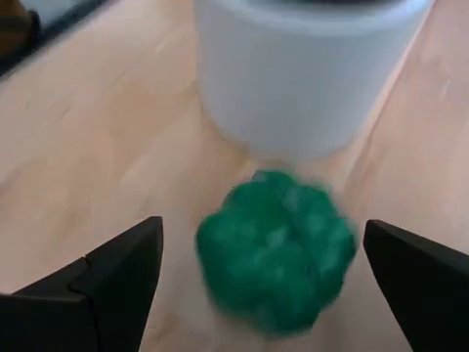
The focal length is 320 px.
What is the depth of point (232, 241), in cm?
8.8
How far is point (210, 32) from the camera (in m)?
0.122
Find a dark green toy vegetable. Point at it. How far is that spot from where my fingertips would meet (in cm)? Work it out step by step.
Where the fingertips would meet: at (262, 233), depth ≈ 10.9 cm
Dark green toy vegetable: at (277, 242), depth ≈ 8.6 cm
Forward = object depth − fingertip depth = 8.6 − 10.9 = -2.3 cm
Right of the fingertips ≈ 0.2 cm
Down from the fingertips ≈ -0.1 cm
Total distance = √(forward² + right² + down²) = √((-2.3)² + 0.2² + (-0.1)²) = 2.3 cm
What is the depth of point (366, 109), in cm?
15.9
